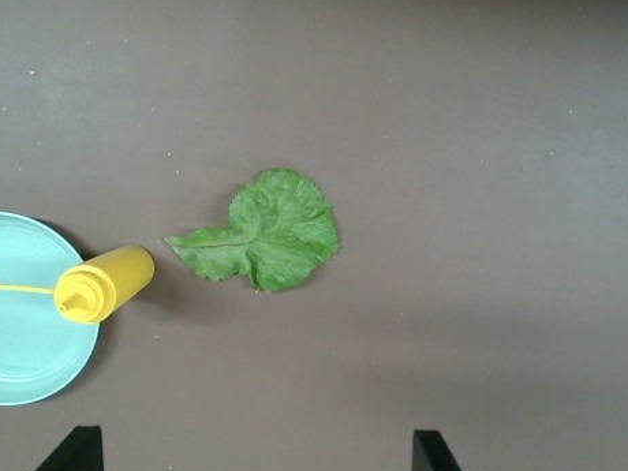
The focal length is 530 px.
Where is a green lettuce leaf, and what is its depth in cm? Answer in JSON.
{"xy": [280, 234], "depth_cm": 53.9}
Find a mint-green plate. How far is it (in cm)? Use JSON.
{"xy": [0, 346], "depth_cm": 55.1}
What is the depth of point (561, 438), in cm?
58.2
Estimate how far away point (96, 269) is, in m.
0.427
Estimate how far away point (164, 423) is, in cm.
57.0
